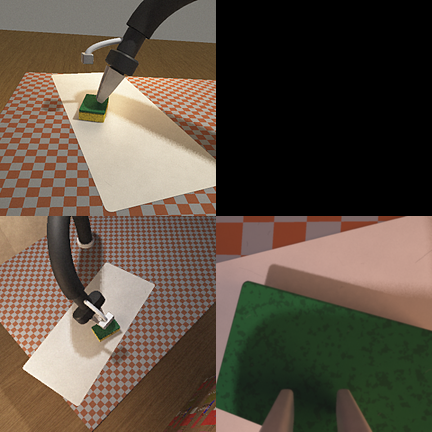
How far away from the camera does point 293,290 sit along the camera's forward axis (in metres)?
0.14

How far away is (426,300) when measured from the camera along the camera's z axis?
125 mm

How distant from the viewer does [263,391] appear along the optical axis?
0.11m

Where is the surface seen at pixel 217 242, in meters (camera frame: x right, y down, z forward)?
(-0.069, -0.053, 0.142)

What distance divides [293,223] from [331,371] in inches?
3.60

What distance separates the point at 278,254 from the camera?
13.6 centimetres

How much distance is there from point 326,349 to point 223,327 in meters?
0.08

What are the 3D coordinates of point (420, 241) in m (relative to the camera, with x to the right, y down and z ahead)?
(0.052, -0.045, 0.125)

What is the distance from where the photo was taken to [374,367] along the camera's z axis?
3.92 inches

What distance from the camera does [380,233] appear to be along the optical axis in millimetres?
128

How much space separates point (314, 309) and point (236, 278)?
67 mm

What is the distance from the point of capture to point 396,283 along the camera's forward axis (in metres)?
0.13

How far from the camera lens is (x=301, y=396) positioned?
0.341 ft

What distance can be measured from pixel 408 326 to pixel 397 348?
1.0cm

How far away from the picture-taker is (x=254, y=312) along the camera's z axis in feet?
0.35

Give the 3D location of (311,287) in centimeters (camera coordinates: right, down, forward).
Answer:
(-0.8, -2.2, 13.3)
